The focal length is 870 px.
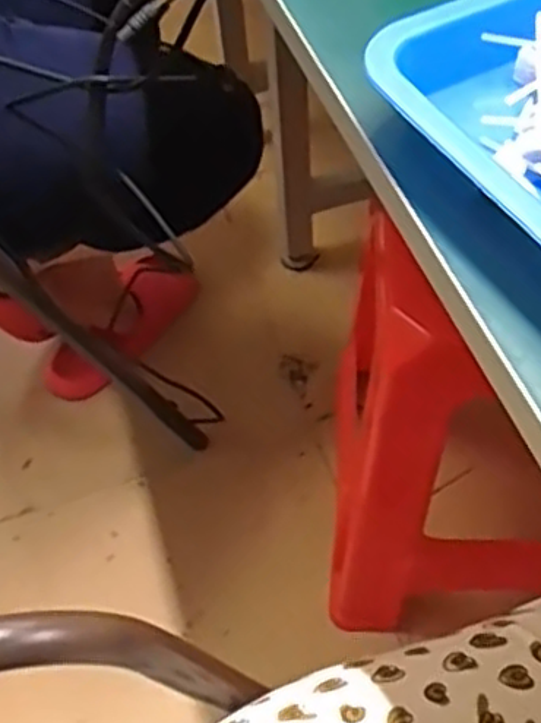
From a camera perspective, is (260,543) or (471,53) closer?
(471,53)

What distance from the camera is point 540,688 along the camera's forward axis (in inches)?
18.54

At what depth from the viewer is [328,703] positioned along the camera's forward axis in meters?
0.471

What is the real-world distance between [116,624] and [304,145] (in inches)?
36.21

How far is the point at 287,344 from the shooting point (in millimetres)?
1287

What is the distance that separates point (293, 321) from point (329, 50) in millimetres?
870

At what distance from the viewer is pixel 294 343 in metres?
1.289

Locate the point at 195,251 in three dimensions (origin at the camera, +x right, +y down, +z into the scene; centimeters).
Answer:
(-12.2, -18.1, 143.5)

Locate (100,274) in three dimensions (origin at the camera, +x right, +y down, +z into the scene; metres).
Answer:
(-0.219, -0.114, 1.155)

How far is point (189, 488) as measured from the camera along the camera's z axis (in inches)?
45.46

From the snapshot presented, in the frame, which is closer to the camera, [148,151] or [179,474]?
[148,151]

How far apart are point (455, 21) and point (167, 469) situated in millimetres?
877

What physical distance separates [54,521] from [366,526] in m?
0.452

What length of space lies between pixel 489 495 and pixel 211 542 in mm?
348

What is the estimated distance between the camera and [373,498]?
818 millimetres

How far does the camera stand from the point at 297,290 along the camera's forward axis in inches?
52.61

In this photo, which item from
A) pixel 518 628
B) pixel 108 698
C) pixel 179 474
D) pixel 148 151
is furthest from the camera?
pixel 179 474

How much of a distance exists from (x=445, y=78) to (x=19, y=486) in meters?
0.919

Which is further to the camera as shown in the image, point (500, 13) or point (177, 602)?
point (177, 602)

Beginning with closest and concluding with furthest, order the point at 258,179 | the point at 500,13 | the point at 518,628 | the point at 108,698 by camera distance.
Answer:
the point at 500,13 → the point at 518,628 → the point at 108,698 → the point at 258,179

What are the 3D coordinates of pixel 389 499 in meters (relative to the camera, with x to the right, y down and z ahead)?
(0.110, 0.126, 0.806)

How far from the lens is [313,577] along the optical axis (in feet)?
3.362

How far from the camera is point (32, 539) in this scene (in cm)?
111.9
